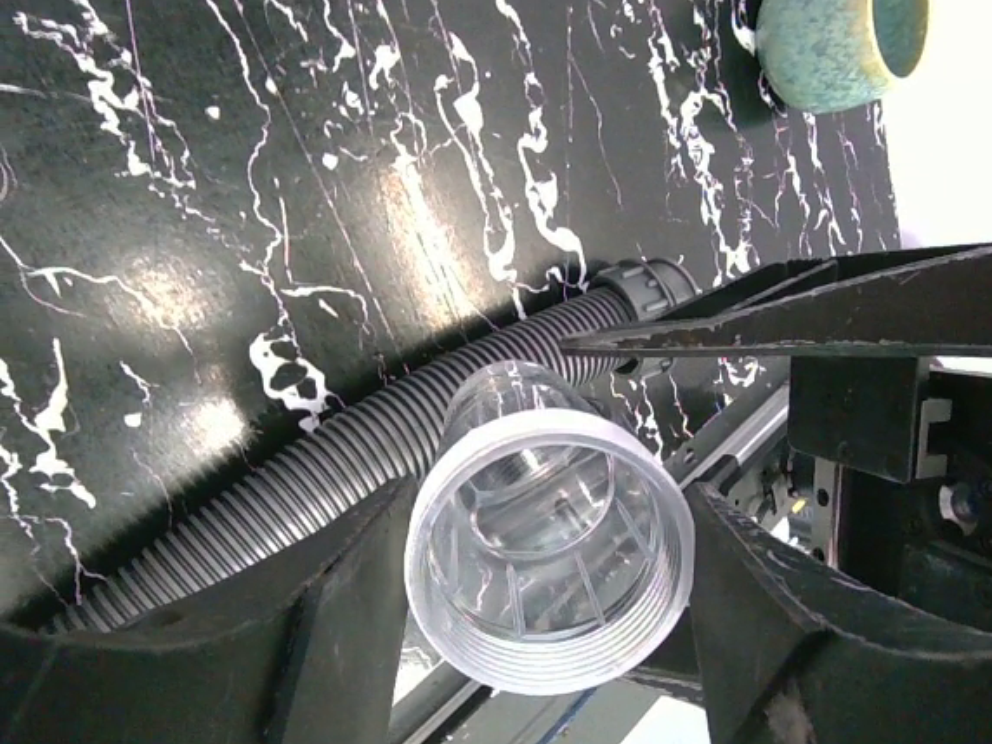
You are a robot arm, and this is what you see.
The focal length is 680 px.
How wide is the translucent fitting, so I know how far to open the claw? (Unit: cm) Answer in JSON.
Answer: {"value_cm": 5.7}
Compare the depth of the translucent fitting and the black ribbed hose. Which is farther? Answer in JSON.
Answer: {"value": "black ribbed hose"}
